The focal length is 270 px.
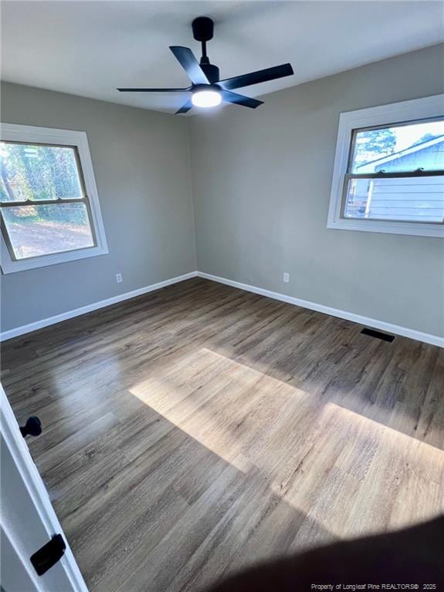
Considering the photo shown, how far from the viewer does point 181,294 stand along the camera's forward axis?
13.4ft

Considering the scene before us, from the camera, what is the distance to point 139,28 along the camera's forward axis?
5.92ft

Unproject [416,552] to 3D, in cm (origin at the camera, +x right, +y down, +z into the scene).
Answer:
(86, 114, 119)

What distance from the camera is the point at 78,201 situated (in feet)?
10.6

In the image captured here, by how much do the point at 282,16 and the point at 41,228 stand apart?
116 inches

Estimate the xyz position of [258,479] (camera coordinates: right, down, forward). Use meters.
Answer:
(0.20, 1.04, 1.51)

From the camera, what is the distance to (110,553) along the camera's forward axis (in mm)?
1228

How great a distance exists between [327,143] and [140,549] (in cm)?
356

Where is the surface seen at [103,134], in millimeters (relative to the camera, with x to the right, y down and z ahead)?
(-1451, -1974, 3277)

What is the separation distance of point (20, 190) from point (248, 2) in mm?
2643

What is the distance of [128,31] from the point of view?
1.84m

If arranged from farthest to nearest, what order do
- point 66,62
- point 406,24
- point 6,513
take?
1. point 66,62
2. point 406,24
3. point 6,513

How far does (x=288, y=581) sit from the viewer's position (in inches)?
43.9

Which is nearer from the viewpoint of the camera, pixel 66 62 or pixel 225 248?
pixel 66 62

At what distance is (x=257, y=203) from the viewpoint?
3.62 metres

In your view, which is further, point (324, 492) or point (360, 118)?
point (360, 118)

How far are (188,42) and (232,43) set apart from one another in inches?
13.3

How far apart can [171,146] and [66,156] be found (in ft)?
4.89

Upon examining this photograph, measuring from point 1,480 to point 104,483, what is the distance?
4.37 feet

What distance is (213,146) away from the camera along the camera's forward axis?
3.87 metres

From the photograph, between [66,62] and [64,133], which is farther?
[64,133]

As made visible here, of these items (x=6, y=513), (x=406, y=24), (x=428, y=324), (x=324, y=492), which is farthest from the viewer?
(x=428, y=324)

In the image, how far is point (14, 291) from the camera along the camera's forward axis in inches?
116
